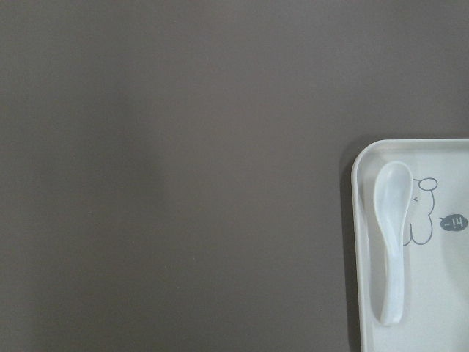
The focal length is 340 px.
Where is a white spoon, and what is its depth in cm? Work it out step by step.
Location: (393, 185)
Endpoints: (383, 323), (395, 161)
Apparent size = sqrt((395 - 383)^2 + (323 - 161)^2) = 162 px
True size: about 14.4 cm
Depth = focal length * true size / apparent size = 340 * 14.4 / 162 = 30.2 cm
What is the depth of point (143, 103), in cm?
30.6
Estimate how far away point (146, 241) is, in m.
0.298
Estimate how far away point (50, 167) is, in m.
0.295
